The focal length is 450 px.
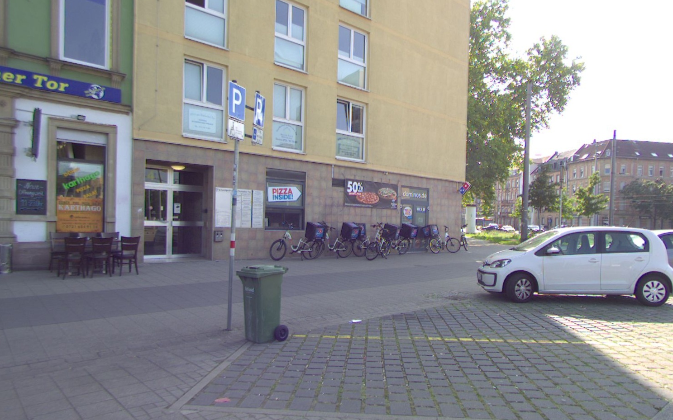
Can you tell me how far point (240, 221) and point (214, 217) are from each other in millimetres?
823

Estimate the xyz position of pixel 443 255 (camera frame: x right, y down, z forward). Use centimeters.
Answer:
(429, 175, 1786)

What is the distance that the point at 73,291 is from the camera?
8.16m

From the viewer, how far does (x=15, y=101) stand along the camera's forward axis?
1041 centimetres

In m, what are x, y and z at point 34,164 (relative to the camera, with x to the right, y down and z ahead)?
(-7.13, -1.02, 10.66)

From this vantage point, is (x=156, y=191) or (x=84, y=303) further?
(x=156, y=191)

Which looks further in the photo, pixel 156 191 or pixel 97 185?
pixel 156 191

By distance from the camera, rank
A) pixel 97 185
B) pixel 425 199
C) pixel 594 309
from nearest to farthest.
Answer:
pixel 594 309 < pixel 97 185 < pixel 425 199

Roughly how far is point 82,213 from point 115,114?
8.56ft

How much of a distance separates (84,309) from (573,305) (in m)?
8.34

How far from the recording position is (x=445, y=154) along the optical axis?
2087 cm

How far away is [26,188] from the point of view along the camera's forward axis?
1052 cm

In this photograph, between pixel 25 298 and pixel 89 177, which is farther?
pixel 89 177

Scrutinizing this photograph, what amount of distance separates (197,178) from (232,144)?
2252mm

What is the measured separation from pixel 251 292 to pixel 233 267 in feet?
21.4

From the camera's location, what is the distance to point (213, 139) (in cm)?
1333

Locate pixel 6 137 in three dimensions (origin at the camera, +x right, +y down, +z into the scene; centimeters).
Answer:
(-750, -158, 1028)

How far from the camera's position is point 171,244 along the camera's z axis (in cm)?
1680

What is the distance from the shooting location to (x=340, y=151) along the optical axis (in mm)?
16925

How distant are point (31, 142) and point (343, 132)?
10.1 m

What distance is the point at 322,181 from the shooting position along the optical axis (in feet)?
53.3

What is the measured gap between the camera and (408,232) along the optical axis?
1825 cm

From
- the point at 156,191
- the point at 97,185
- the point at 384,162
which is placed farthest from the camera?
the point at 384,162
